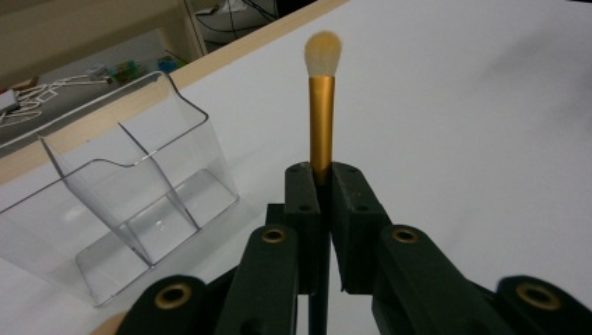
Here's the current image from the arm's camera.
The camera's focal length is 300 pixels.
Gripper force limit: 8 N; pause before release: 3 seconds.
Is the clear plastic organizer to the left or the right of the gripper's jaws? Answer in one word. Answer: Left
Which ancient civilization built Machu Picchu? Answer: The Inca
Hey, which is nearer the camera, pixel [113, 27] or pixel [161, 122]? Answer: pixel [161, 122]
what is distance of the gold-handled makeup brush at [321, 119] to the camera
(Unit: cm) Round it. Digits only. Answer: 9
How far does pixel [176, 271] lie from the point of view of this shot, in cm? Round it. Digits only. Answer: 21
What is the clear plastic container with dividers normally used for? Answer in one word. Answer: Storage
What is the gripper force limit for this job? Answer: The gripper force limit is 8 N.
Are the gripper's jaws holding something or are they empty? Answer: The jaws are closed around a brush and holding it.
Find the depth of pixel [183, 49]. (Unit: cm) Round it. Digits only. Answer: 182
